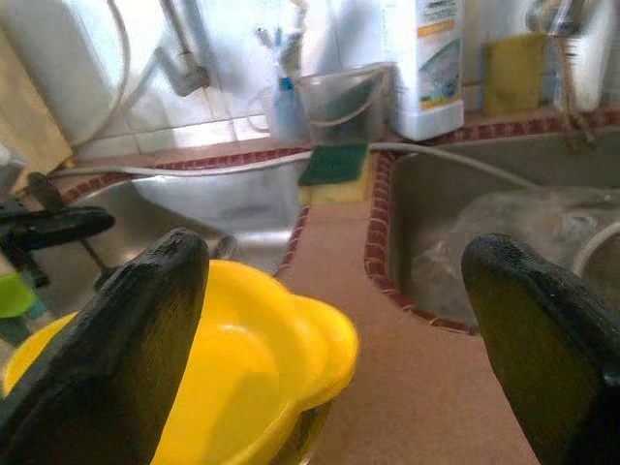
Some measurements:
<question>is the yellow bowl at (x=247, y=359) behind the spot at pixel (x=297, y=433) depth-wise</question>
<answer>yes</answer>
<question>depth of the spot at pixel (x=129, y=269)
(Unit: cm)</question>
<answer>Maybe 7cm.</answer>
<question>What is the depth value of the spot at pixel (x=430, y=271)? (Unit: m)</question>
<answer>About 0.41m from the camera.</answer>
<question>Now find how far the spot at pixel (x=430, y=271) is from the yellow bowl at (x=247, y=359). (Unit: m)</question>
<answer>Straight line: 0.26m.</answer>
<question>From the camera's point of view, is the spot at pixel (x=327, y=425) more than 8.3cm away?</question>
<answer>yes</answer>
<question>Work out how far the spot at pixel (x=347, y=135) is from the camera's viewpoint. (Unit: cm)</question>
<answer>It's 48cm away.</answer>
